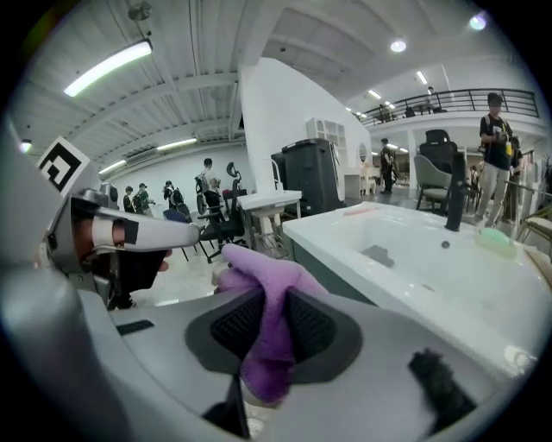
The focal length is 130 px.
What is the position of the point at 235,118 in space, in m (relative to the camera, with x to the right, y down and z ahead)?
(-1.036, -2.453, 2.488)

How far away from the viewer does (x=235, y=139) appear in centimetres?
373.9

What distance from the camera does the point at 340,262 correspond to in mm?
178

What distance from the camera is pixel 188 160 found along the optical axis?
353.5 centimetres

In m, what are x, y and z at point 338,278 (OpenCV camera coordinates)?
(0.099, 0.093, 0.197)

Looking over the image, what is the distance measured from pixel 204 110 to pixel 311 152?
2799 millimetres

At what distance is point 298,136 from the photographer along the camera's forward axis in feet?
7.696

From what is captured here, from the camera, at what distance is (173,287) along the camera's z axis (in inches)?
44.74

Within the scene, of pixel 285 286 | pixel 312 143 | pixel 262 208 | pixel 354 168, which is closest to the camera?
pixel 285 286

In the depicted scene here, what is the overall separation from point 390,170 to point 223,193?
4.383 meters

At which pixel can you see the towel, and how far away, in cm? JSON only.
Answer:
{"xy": [267, 293], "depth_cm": 9.7}

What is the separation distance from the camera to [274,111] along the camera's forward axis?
1.973m

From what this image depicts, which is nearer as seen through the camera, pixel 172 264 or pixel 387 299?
pixel 387 299

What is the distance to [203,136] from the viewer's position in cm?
323.9

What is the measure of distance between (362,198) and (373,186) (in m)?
1.043

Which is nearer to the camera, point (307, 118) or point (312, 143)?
point (312, 143)

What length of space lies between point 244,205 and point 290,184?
3.005ft

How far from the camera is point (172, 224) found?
10.6cm
